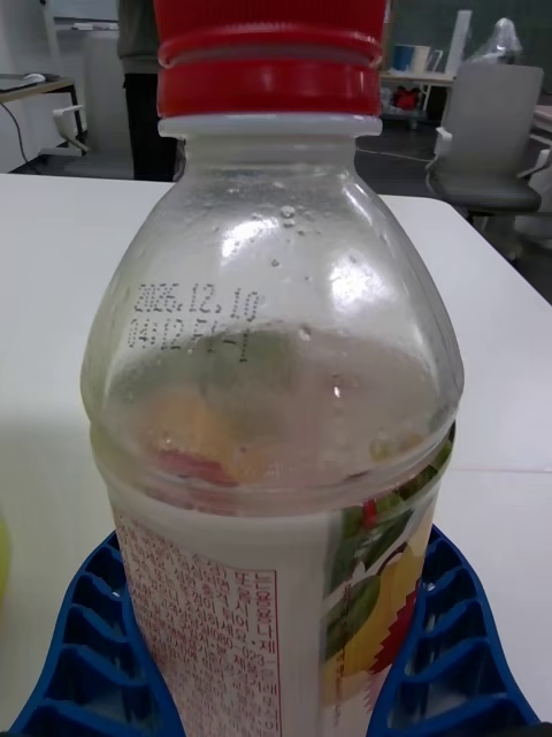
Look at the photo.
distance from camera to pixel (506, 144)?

The distance between the lens and pixel (506, 144) is 2.3 meters.

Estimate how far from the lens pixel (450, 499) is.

The z-distance from the camera to pixel (450, 499) is 0.3 meters.

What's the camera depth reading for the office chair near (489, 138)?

Looking through the camera, the office chair near (489, 138) is about 2.3 meters away.

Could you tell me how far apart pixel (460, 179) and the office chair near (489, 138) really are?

Measured point to point, pixel (460, 179) and the office chair near (489, 138) are 0.2 meters apart.

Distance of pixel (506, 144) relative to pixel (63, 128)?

Between pixel (63, 128) and pixel (506, 144), the distance is 2.4 meters.

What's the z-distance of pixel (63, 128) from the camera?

The estimated depth of pixel (63, 128) from the camera is 2.5 meters.

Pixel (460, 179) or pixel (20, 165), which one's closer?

Of pixel (20, 165) and pixel (460, 179), the one in front from the camera's view is pixel (460, 179).

